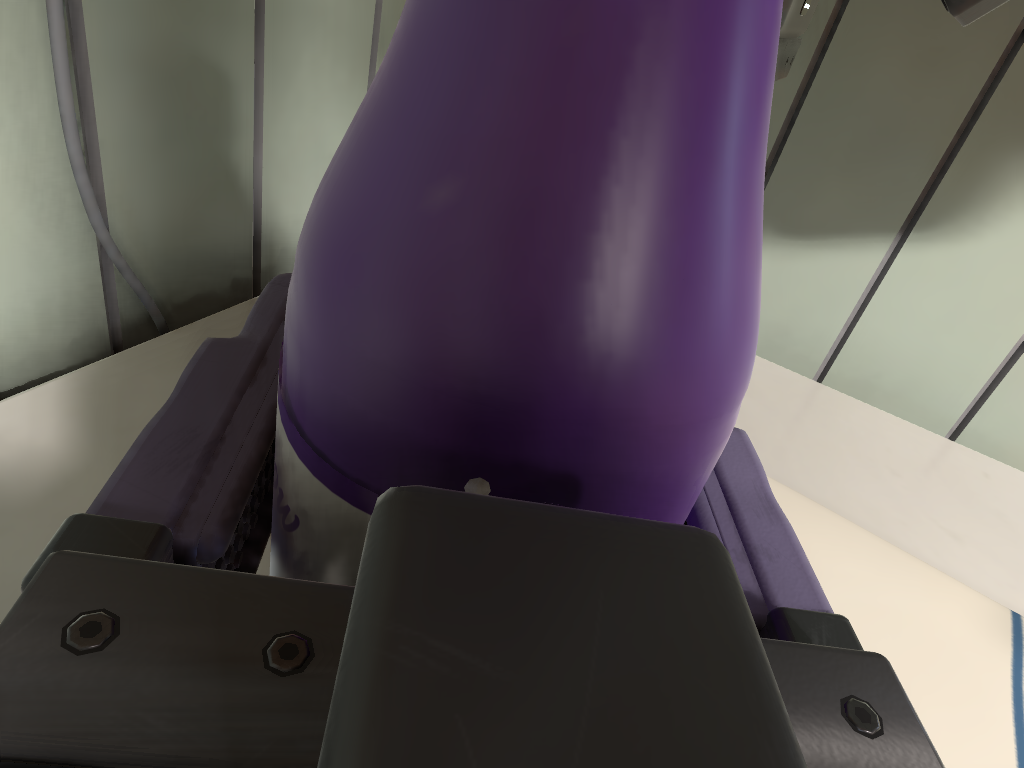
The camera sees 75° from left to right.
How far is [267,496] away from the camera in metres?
0.12

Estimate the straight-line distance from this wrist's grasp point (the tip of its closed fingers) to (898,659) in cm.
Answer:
28.0

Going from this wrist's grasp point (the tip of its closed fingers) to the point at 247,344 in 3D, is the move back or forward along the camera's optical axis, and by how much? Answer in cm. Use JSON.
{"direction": "back", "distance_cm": 4.0}

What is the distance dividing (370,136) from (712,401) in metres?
0.05

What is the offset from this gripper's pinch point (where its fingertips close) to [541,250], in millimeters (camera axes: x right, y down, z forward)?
(11, -8, -89)

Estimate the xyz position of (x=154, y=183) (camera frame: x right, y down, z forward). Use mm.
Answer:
(-205, -115, 384)

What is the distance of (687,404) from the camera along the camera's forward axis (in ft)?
0.25

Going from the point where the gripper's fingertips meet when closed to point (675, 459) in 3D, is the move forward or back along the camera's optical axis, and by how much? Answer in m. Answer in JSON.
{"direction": "back", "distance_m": 0.078}

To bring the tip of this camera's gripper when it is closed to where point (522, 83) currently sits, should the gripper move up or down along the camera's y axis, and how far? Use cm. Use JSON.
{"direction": "up", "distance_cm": 2.5}

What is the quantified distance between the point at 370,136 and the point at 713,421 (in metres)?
0.05

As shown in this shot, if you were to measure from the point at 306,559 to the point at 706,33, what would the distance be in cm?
8.2

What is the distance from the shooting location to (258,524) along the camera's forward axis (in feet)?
0.38

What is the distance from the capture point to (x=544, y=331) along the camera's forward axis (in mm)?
70

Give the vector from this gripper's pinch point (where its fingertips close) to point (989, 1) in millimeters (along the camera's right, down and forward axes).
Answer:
(194, -144, 104)

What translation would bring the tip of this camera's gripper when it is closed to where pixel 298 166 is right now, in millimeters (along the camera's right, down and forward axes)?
(-145, -150, 321)

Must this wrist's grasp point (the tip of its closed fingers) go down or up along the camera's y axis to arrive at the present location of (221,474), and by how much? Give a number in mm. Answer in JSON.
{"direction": "down", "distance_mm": 18}

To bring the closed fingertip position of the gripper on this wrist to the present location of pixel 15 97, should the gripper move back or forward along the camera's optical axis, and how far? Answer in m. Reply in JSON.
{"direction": "forward", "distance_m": 0.144}

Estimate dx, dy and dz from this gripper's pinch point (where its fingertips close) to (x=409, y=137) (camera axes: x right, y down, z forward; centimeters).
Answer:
(-0.3, -2.1, -8.7)

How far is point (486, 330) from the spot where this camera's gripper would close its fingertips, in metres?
0.09

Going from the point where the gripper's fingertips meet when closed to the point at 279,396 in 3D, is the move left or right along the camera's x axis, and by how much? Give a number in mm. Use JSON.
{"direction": "left", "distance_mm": 25}
